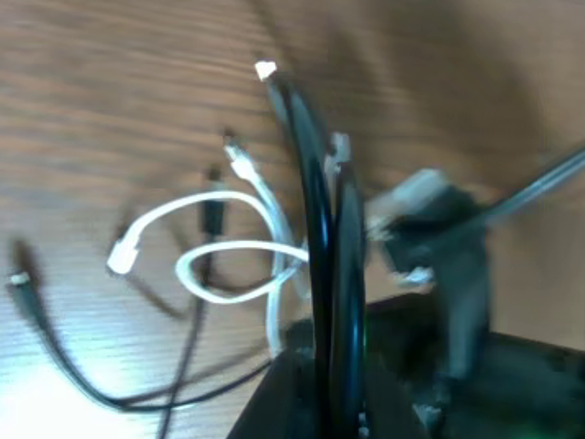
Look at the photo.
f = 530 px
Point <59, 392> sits 0.313 m from the camera.
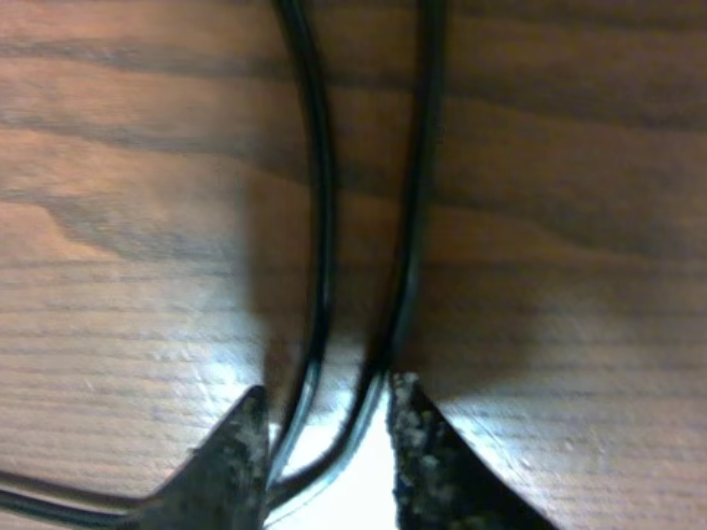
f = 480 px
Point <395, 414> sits 0.096 m from the camera.
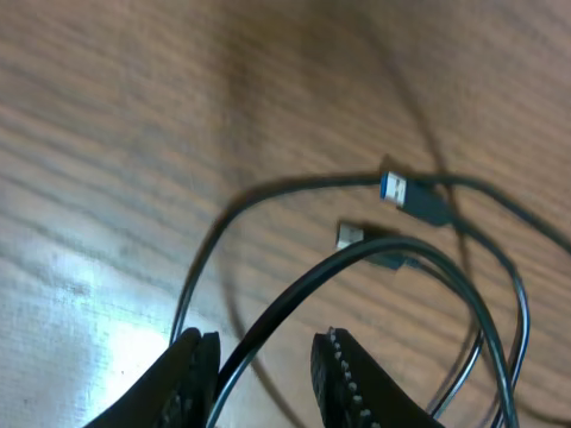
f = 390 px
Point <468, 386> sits 0.232 m from the camera.
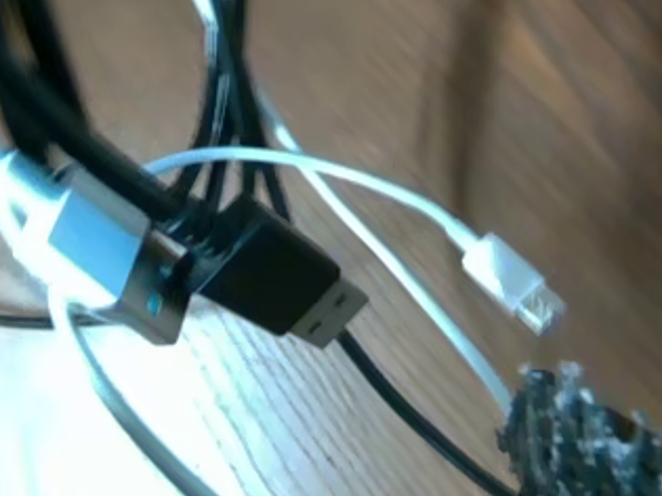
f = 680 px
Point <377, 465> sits 0.239 m from the camera.
